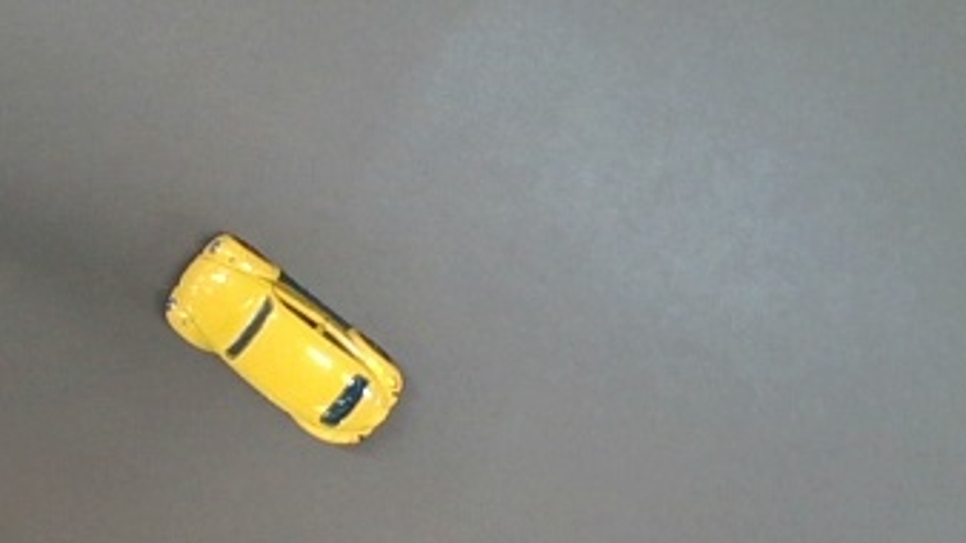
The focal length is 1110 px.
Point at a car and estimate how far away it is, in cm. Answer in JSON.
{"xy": [287, 344], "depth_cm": 44.3}
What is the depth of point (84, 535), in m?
0.50
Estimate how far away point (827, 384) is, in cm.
47.3
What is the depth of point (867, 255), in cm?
46.2
